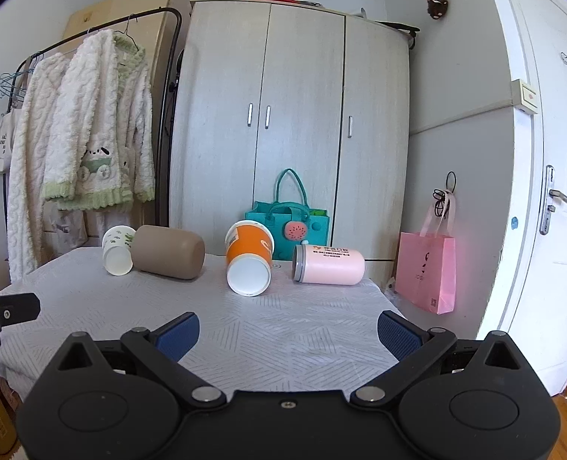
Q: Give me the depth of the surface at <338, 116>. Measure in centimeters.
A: It's 109.6cm away.
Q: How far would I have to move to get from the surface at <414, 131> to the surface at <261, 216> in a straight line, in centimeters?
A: approx 84.4cm
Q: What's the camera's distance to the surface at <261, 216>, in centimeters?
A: 93.1cm, roughly.
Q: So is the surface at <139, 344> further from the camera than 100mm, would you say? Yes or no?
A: no
